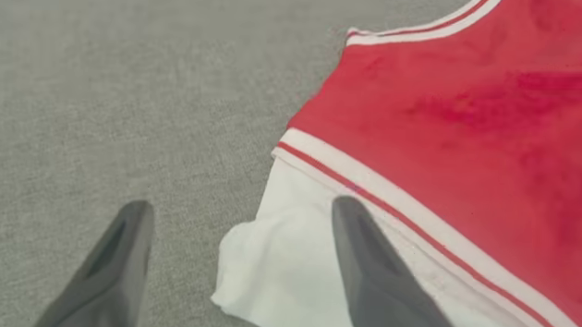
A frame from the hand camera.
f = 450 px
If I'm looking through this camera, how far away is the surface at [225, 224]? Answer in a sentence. The picture puts the surface at [225, 224] at a depth of 19.5 centimetres.
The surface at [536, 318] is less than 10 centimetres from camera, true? nope
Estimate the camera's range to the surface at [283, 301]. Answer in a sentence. In camera coordinates, the surface at [283, 301] has a depth of 17.5 centimetres.
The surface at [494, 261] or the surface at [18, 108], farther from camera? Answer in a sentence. Of the surface at [494, 261] and the surface at [18, 108], the one farther from the camera is the surface at [18, 108].
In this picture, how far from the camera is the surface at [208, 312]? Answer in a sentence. The estimated depth of the surface at [208, 312] from the camera is 17.4 centimetres.
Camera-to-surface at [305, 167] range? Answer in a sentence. The camera sees the surface at [305, 167] at a depth of 20.8 centimetres.
